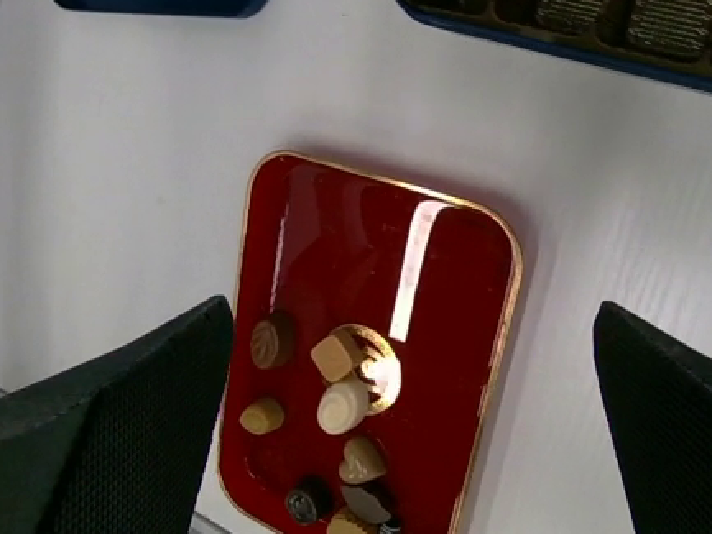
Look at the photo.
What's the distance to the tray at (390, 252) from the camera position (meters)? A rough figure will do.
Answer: 0.36 m
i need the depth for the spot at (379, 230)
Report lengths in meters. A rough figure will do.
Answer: 0.36 m
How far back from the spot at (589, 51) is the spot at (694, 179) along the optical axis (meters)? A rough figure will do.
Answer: 0.04 m
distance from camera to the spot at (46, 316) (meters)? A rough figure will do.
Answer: 0.54 m
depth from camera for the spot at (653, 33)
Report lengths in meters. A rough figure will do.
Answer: 0.26 m
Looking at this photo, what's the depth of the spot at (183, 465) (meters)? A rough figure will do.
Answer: 0.12 m
